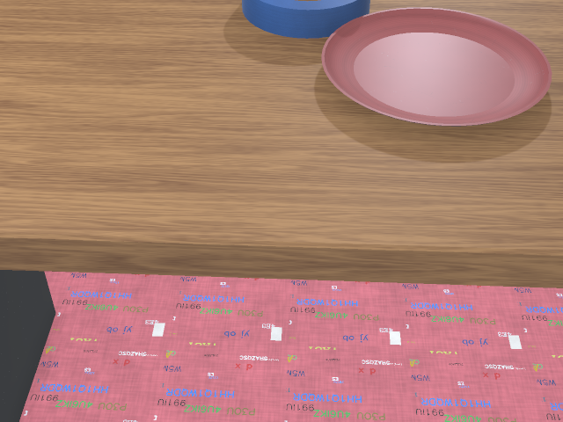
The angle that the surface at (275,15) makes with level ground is 90 deg.
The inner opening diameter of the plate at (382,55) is 15.7 cm.
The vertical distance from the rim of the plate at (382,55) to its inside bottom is 0.9 cm.
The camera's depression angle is 41 deg.
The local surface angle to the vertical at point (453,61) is 90 deg.
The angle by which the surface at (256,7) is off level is 90 deg.
